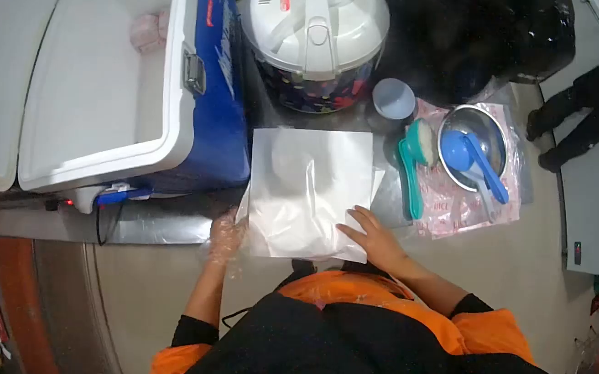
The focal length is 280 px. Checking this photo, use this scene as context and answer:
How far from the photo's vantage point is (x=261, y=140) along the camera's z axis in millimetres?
567

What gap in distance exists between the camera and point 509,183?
1.770 feet

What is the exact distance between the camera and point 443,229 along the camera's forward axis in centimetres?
54.6

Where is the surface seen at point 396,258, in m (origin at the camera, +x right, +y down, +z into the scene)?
(0.172, 0.129, 0.468)

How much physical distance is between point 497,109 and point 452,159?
0.228m

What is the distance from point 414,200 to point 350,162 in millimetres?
158

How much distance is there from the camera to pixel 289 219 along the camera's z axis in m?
0.563

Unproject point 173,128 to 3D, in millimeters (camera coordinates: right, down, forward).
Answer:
(-120, -55, 243)

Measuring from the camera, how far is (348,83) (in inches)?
18.06

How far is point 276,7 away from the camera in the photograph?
1.233 feet

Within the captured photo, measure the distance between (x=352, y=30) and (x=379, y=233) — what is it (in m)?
0.357

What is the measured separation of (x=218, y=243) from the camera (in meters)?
0.494

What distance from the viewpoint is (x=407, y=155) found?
553mm

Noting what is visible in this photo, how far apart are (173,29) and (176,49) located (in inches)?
1.32

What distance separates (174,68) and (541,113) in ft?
6.227

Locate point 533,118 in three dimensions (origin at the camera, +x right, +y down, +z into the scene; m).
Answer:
(1.425, -0.393, 1.210)

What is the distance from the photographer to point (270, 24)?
0.367 m
